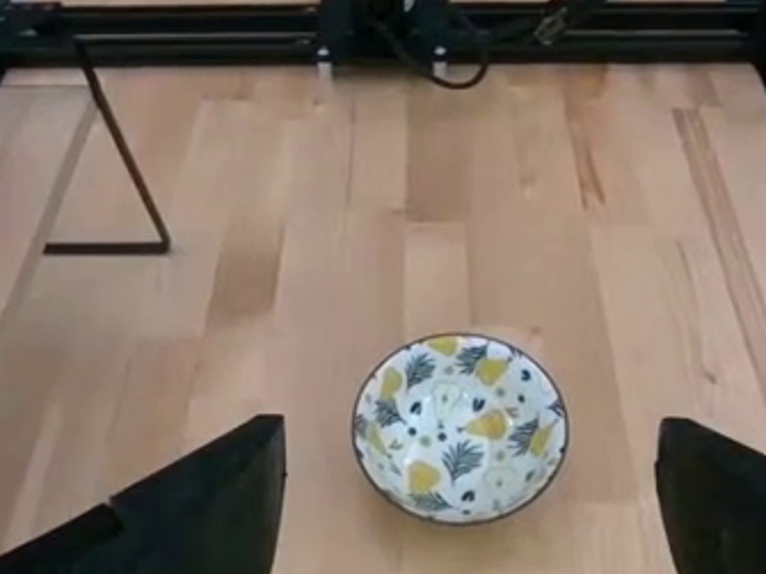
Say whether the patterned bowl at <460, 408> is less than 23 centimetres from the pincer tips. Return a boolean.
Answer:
False
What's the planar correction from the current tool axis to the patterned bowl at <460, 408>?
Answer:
Right: 2.4 centimetres, down: 15.3 centimetres
